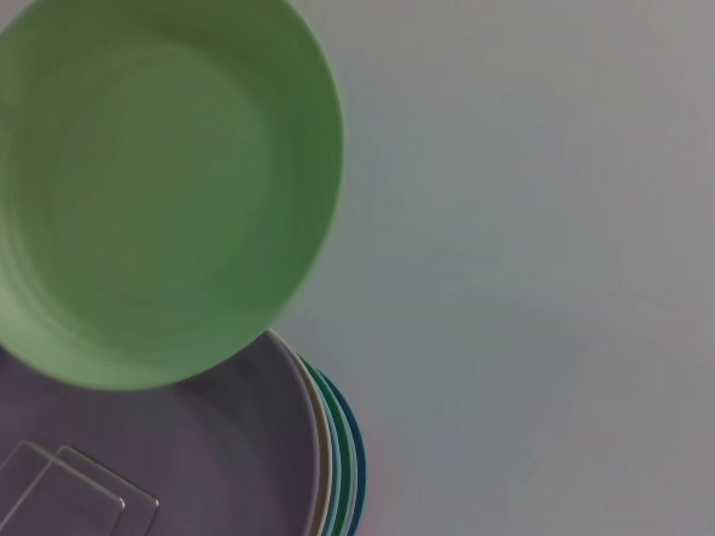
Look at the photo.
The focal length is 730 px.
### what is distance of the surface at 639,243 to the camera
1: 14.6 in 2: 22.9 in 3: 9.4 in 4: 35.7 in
2

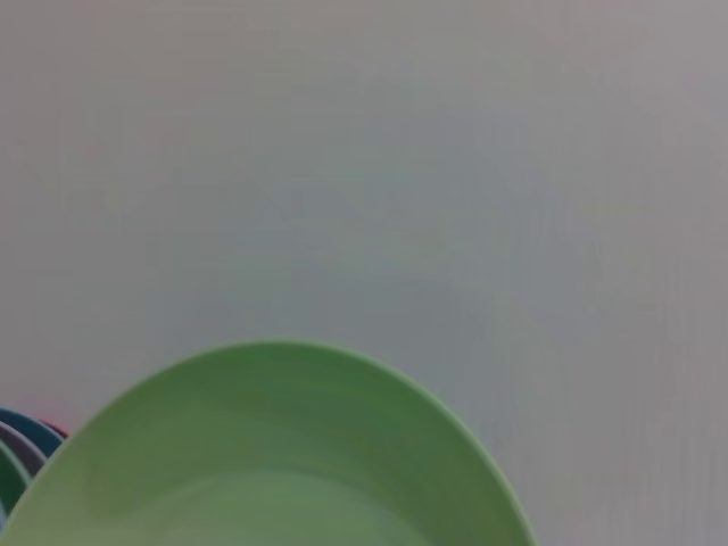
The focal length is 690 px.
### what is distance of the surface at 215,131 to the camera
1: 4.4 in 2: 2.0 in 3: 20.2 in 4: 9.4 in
3

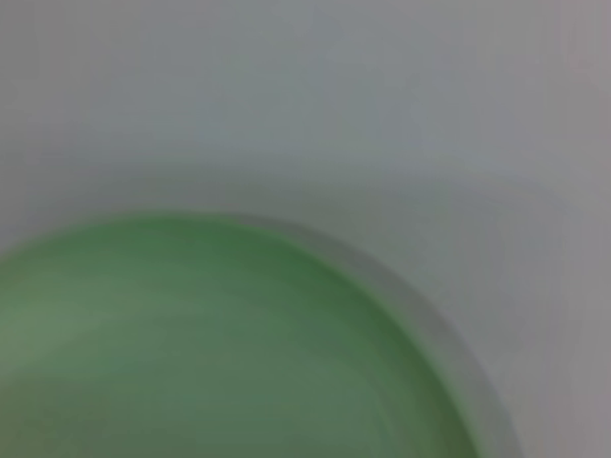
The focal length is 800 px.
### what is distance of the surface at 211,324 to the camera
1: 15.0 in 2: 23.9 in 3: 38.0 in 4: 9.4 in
4

